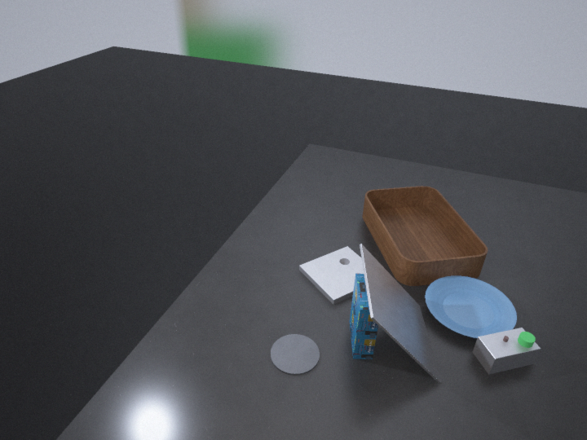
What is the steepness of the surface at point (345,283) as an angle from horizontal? 0°
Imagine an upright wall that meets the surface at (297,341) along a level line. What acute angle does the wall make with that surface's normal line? 0°
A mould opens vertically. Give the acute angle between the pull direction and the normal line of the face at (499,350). 0°
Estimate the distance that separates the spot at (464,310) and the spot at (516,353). 14.3 cm
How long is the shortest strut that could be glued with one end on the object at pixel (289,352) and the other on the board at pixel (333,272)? 10.2 cm
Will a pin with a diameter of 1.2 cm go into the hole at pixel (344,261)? yes
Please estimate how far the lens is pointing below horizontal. 34°
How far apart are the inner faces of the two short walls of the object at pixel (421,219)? 28.3 cm
